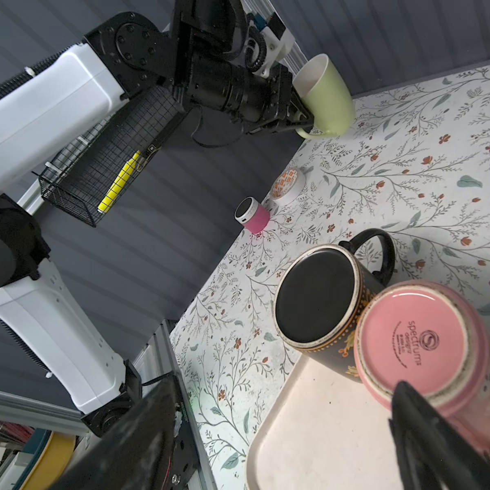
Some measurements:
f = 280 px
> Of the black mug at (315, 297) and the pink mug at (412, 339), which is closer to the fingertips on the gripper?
pink mug
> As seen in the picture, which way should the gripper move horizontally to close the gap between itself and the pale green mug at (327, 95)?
right
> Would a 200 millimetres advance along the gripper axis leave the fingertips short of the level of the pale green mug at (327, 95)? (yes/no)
Yes.
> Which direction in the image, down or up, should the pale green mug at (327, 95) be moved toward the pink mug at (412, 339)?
down
